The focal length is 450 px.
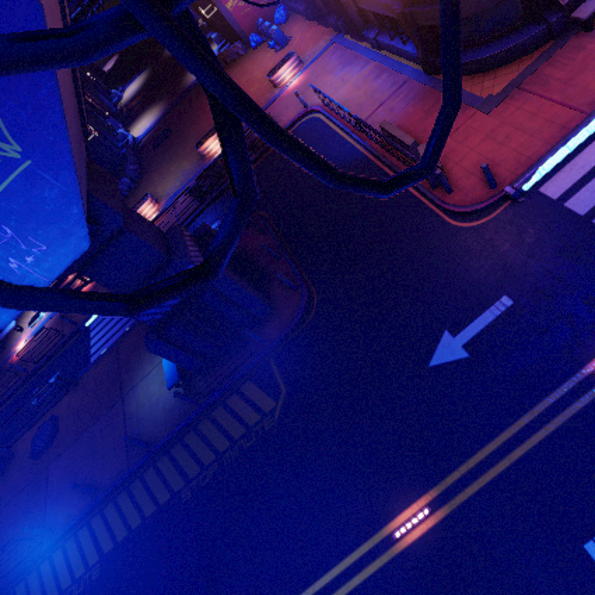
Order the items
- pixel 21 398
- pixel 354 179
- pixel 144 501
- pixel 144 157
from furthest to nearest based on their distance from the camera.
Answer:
1. pixel 144 157
2. pixel 21 398
3. pixel 144 501
4. pixel 354 179

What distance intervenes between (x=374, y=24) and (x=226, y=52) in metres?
16.4

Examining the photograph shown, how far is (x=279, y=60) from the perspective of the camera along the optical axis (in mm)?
29677

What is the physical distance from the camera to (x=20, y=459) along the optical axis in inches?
951

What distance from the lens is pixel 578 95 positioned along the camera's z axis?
13.5 metres

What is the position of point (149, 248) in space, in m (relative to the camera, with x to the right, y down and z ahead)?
(-4.77, -1.62, 15.37)

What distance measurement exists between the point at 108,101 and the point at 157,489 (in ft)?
152

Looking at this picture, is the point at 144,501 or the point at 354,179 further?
the point at 144,501

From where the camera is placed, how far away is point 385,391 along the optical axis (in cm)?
1303

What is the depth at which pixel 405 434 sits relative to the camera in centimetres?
1200

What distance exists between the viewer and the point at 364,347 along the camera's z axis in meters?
14.3

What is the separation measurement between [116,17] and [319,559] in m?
13.1

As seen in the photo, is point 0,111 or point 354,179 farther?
point 0,111

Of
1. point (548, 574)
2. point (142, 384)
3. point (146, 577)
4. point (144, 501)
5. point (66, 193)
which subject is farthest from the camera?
point (142, 384)

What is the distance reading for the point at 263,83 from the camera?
1156 inches

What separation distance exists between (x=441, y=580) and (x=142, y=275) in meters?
12.6

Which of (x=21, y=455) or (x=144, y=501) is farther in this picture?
(x=21, y=455)

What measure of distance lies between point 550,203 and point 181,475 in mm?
15354

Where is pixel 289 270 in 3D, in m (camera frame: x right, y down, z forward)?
(-0.24, -1.09, 18.27)

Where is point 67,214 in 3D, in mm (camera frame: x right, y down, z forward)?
(-5088, -1871, 10723)

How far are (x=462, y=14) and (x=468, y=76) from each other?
2.57 metres

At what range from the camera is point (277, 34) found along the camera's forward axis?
29.8 m

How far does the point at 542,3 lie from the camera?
48.6 ft
